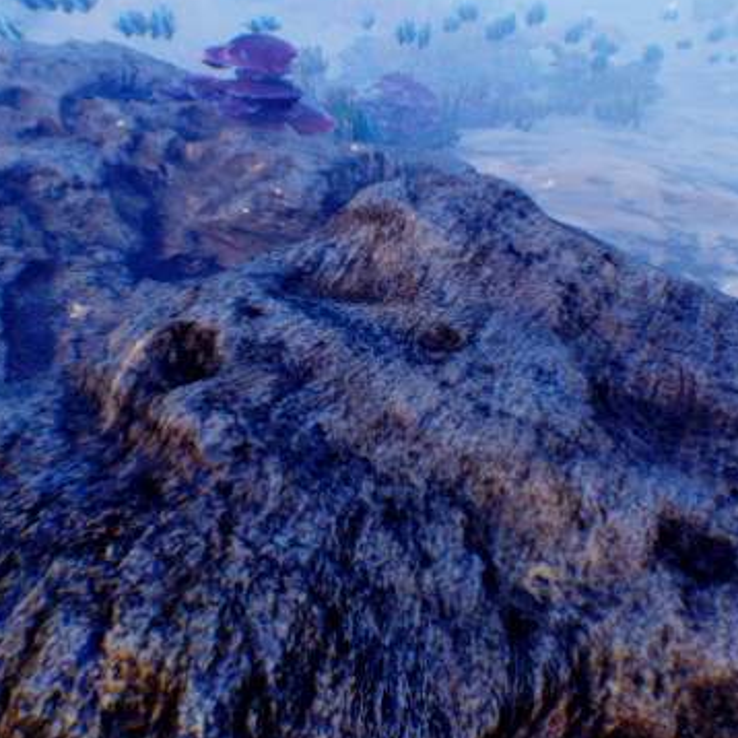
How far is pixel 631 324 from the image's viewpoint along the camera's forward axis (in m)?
2.61

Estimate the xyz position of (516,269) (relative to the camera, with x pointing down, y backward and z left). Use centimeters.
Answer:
(-40, -253, -58)

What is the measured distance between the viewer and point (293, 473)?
1.75 metres

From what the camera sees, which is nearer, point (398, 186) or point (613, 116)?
point (398, 186)

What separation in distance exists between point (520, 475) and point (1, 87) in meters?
5.69

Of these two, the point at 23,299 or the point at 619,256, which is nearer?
the point at 619,256

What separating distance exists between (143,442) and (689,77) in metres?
23.1

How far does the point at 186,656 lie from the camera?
1.32 metres

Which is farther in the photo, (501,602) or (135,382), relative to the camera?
(135,382)

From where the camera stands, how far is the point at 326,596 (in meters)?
1.47

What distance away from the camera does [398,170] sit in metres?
5.58

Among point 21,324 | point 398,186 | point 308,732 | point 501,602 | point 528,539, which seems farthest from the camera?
point 21,324

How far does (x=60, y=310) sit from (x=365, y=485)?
3.22 metres

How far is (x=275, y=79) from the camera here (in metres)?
5.71

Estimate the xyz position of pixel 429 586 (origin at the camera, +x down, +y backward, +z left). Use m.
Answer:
(0.50, -1.62, -0.14)

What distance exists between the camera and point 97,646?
1333 millimetres

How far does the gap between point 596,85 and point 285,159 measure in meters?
15.8

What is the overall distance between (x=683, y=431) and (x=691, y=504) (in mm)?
419

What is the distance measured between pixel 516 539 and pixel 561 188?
7.28 metres

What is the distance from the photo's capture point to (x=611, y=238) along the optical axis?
7.06 meters

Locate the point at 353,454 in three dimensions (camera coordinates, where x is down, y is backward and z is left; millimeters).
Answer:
(228, -1877, 42)

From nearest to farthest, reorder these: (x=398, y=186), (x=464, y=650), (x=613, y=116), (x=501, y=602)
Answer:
(x=464, y=650)
(x=501, y=602)
(x=398, y=186)
(x=613, y=116)

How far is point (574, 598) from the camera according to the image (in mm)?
1787
